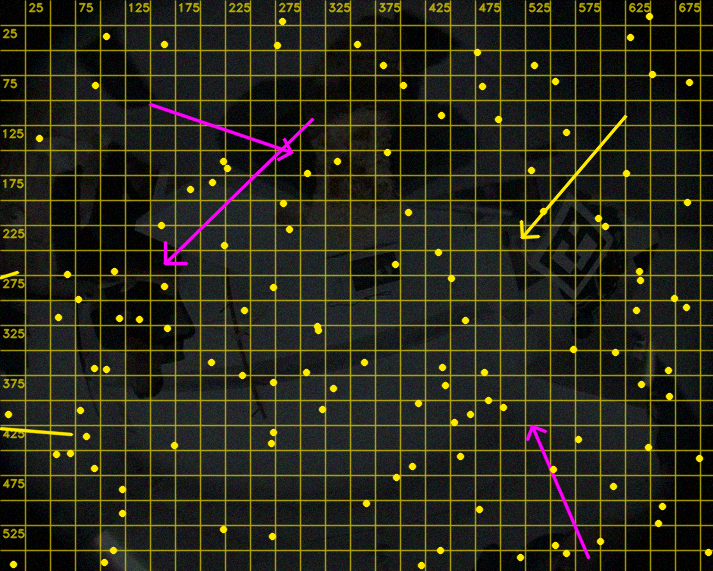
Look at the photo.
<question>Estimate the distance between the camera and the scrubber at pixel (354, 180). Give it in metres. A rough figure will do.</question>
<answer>0.1 meters</answer>
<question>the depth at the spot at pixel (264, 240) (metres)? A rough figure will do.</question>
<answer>0.5 meters</answer>
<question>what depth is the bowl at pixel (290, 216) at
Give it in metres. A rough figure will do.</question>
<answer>0.4 meters</answer>
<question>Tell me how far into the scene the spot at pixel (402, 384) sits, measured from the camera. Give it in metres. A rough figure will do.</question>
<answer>1.2 meters</answer>
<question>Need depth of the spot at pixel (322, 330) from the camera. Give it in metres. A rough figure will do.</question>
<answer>1.3 meters</answer>
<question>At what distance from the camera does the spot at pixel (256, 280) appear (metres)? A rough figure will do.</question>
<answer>1.4 meters</answer>
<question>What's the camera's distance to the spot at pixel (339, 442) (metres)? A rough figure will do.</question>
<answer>1.1 meters</answer>
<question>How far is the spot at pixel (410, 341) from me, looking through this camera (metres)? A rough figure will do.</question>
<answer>1.4 meters</answer>
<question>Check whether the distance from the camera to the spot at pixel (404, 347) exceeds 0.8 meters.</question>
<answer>Yep</answer>
